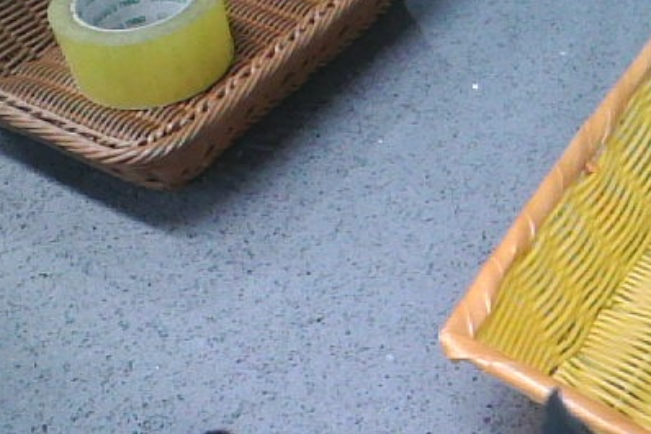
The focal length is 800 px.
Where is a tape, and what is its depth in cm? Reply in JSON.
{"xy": [125, 53], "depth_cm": 49.3}
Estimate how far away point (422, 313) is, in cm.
42.0
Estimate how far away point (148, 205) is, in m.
0.487
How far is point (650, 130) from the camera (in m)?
0.445
